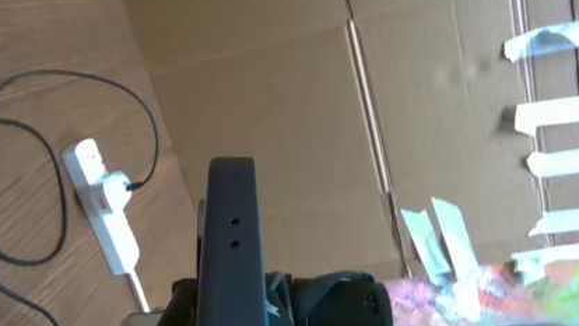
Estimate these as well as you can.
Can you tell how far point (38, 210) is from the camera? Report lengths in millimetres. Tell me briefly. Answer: Measured from the camera, point (38, 210) is 530 mm away.
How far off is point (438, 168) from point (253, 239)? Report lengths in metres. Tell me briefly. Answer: As the crow flies, point (253, 239) to point (438, 168) is 0.961 m.
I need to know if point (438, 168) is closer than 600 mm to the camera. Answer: no
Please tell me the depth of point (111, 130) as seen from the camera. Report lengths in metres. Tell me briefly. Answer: Point (111, 130) lies at roughly 0.751 m from the camera.
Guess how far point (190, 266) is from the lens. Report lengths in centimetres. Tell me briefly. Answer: From the viewpoint of this photo, point (190, 266) is 97.1 cm away.
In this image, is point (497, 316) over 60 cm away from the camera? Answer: yes
